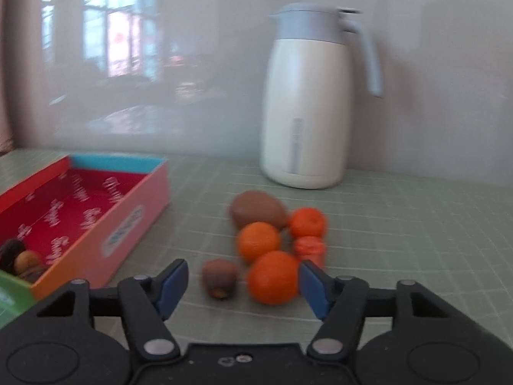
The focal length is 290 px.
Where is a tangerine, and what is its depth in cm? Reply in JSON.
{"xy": [273, 275], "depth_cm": 19.5}
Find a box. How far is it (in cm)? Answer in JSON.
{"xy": [83, 211], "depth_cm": 32.5}
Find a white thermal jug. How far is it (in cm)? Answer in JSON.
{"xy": [309, 83], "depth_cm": 34.4}
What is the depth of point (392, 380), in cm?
4.2
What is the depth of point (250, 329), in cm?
19.1
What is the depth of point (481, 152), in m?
0.425
